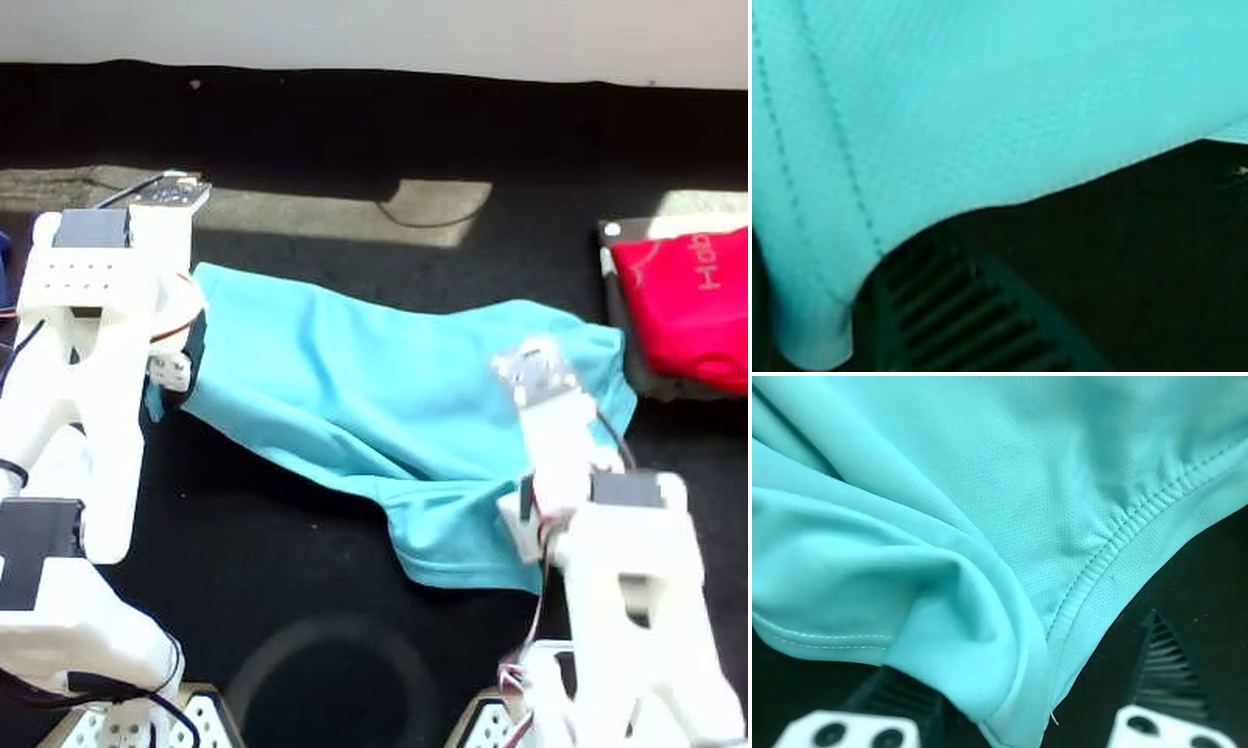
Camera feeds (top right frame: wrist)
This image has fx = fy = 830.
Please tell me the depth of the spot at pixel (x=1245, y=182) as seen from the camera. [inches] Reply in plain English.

In camera coordinates, the spot at pixel (x=1245, y=182) has a depth of 8.7in.

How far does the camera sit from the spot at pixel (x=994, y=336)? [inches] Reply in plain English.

The distance between the lens and the spot at pixel (x=994, y=336) is 3.9in.

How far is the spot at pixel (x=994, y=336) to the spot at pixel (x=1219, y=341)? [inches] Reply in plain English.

The spot at pixel (x=1219, y=341) lies at a distance from the spot at pixel (x=994, y=336) of about 6.8in.

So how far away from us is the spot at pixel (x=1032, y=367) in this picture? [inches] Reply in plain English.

The depth of the spot at pixel (x=1032, y=367) is 3.7in.

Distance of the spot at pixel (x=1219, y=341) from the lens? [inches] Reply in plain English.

The spot at pixel (x=1219, y=341) sits 10.1in from the camera.

